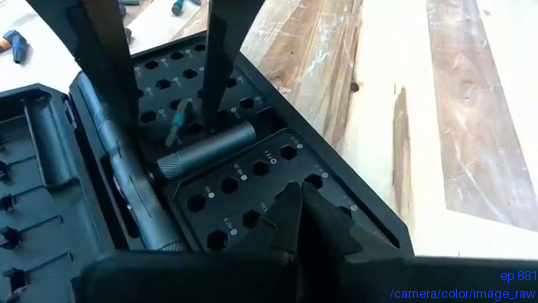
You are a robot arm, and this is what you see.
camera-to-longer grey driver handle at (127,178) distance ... 0.11 m
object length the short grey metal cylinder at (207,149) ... 0.04 m
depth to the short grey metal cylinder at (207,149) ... 0.12 m
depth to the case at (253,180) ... 0.11 m
